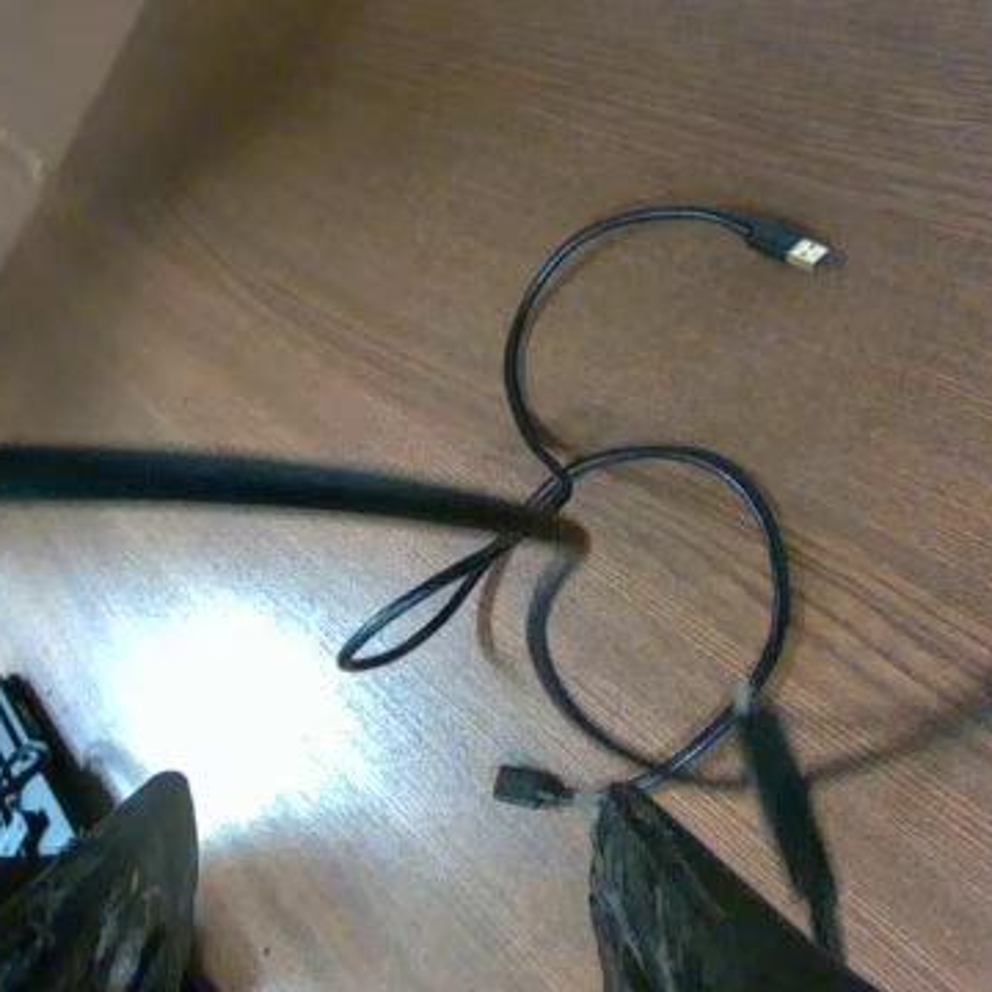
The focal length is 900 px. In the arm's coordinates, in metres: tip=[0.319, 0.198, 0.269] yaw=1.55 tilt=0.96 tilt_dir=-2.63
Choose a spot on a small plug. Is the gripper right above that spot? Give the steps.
Small plug: at (778, 243)
Going straight down, the gripper lands at: (882, 830)
Error right in the picture ≈ -0.002 m
Error up in the picture ≈ 0.237 m
Picture right, in the arm's axes = (cos(yaw), sin(yaw)) = (cos(1.55), sin(1.55)) = (0.021, 1.000)
Picture up, in the arm's axes = (-sin(yaw), cos(yaw)) = (-1.000, 0.021)
Move = error right * picture right + error up * picture up = -0.002 * (0.021, 1.000) + 0.237 * (-1.000, 0.021) = (-0.237, 0.003) m
Goal = tip + move = (0.319, 0.198) + (-0.237, 0.003) = (0.082, 0.201) m
Distance to move = sqrt((-0.237)^2 + 0.003^2) = 0.237 m
Lined up (within 0.02 m)? 0.237 >= 0.02, so no
